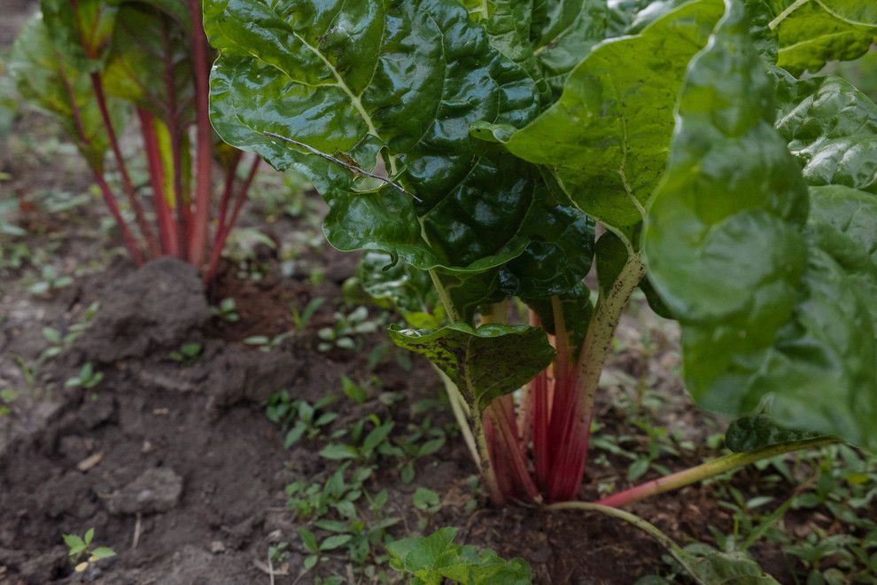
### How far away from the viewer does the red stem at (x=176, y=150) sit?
About 103.4 cm

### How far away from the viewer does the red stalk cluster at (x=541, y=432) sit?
About 81.3 cm

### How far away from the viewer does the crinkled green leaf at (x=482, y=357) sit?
About 69.8 cm

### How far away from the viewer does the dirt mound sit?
About 97.4 cm

